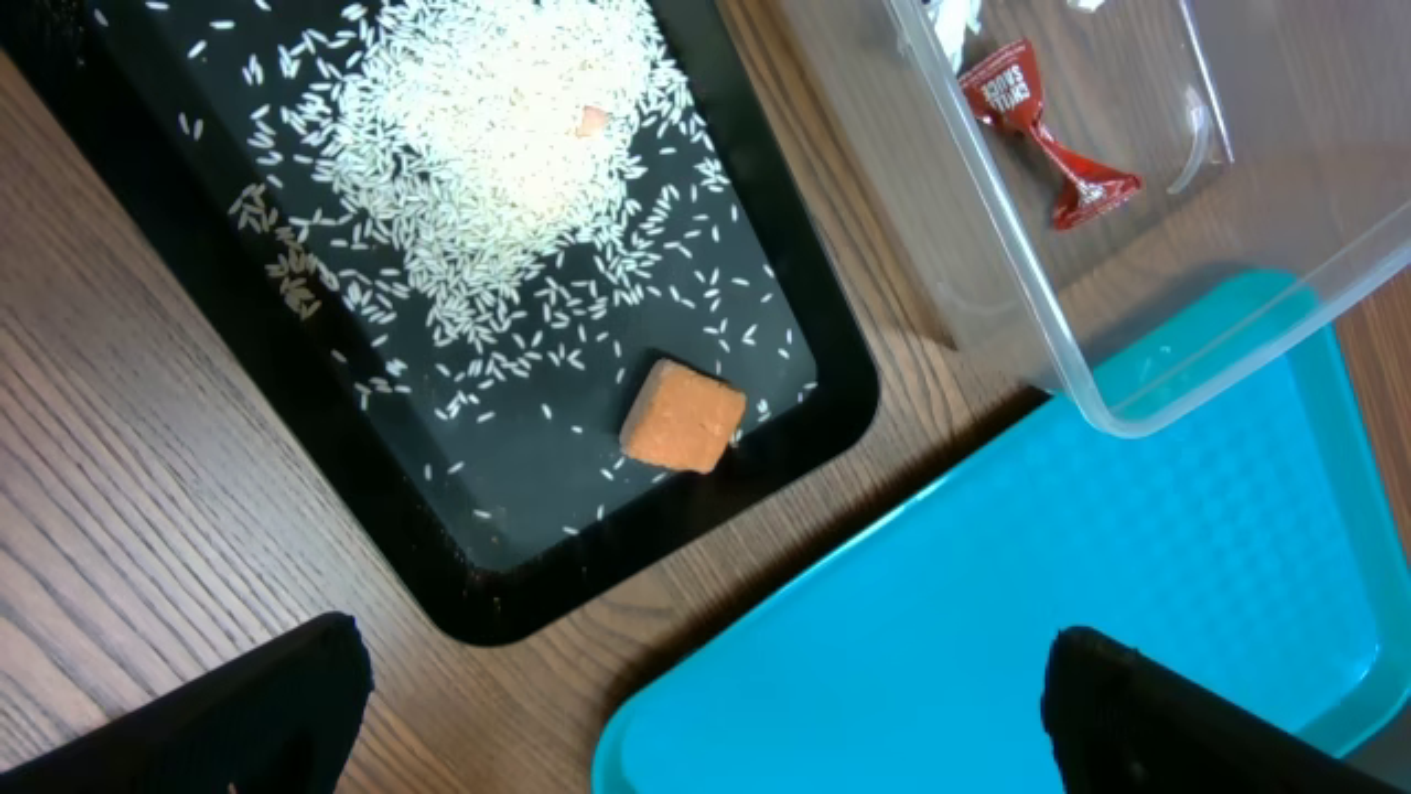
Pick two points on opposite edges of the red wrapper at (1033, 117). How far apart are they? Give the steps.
True size ≈ 7.9 cm
Edges: (989, 58), (1104, 212)
Apparent size = sqrt((1104 - 989)^2 + (212 - 58)^2) = 192 px
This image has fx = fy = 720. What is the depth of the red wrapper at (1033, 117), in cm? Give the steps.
Depth = focal length * true size / apparent size = 720 * 7.9 / 192 = 29.6 cm
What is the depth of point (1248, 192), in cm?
33.4
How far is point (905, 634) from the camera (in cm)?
34.3
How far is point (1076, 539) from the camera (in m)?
0.353
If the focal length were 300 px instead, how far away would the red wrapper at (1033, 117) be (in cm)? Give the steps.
Depth = focal length * true size / apparent size = 300 * 7.9 / 192 = 12.3 cm
